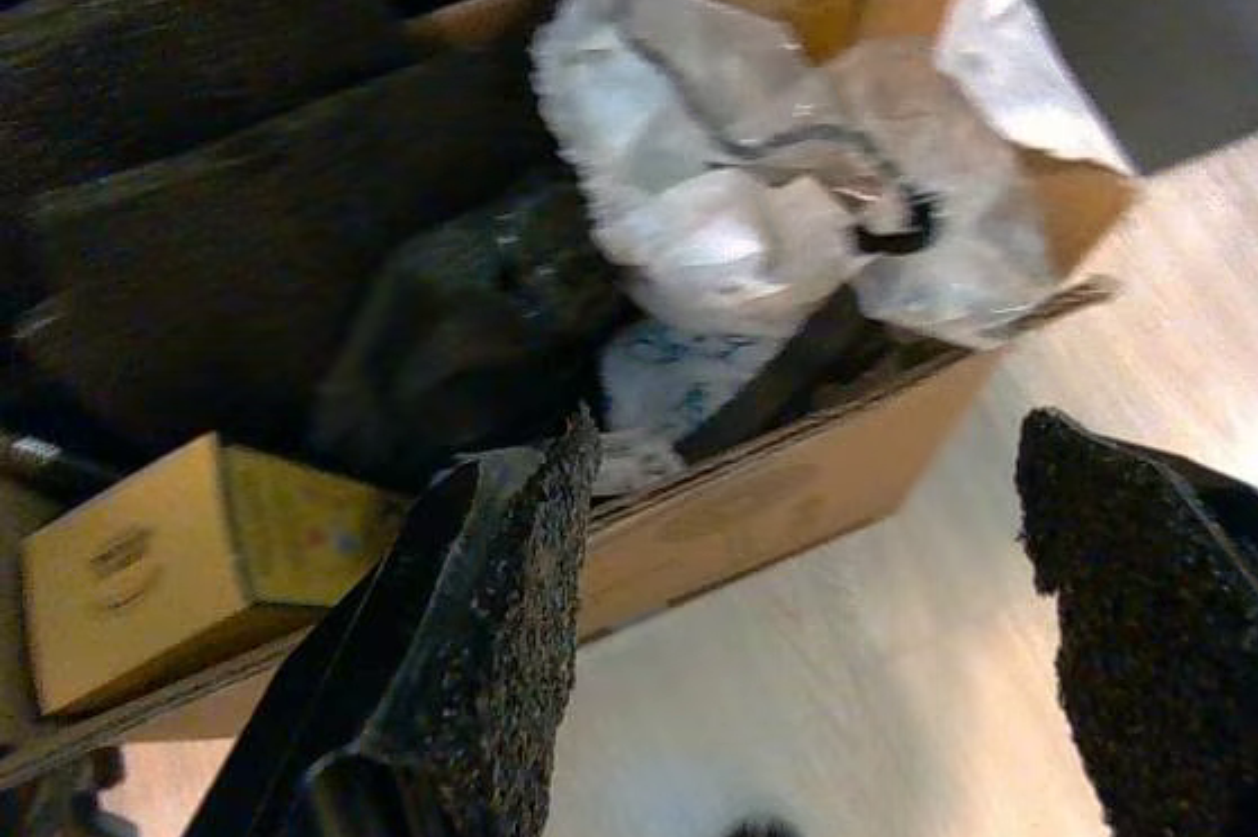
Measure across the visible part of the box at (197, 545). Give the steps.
Real span ~ 8.2 cm
Endpoints: (162, 458), (240, 650)
Apparent span = sqrt((240 - 162)**2 + (650 - 458)**2) = 207 px
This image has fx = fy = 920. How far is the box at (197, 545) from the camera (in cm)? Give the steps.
Depth = focal length * real span / apparent span = 920 * 8.2 / 207 = 36.4 cm
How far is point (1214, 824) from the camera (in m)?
0.07
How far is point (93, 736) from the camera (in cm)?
32.8
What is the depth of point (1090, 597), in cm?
9.1
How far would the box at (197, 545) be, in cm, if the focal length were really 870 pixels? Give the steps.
Depth = focal length * real span / apparent span = 870 * 8.2 / 207 = 34.5 cm
